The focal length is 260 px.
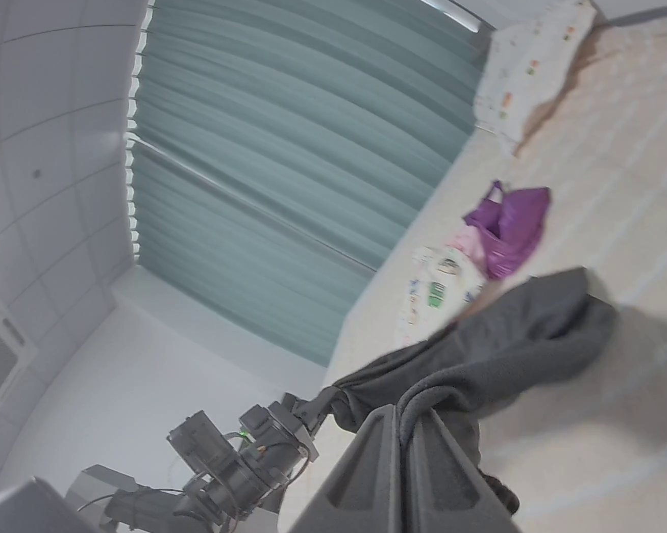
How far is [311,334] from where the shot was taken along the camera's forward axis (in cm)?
280.0

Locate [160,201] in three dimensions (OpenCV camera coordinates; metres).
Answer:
(-1.684, -0.616, 2.363)

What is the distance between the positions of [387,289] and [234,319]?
234.6cm

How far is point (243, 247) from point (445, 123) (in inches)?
74.29

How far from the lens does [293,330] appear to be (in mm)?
2838

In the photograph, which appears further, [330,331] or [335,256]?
[330,331]

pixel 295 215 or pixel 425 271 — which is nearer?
pixel 425 271

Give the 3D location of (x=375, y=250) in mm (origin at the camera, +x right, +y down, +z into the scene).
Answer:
(314, -119, 1988)

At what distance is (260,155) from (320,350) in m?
2.08

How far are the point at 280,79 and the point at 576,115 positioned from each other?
1652 millimetres

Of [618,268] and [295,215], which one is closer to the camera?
[618,268]

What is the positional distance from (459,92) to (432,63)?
0.23m

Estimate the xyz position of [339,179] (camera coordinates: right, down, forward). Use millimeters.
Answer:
(25, -588, 1750)

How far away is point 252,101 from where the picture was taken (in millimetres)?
1605

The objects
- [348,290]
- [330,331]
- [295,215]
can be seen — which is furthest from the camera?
[330,331]

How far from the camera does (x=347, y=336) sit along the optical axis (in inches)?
63.01

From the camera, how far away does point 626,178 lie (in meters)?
0.20

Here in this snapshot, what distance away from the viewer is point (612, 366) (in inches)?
5.87

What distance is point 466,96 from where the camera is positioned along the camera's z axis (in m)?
1.21

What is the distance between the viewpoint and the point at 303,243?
2142 millimetres

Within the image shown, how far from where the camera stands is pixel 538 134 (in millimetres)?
466

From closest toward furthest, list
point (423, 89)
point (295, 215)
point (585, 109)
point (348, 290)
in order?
1. point (585, 109)
2. point (423, 89)
3. point (295, 215)
4. point (348, 290)

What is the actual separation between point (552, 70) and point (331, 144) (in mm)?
1388
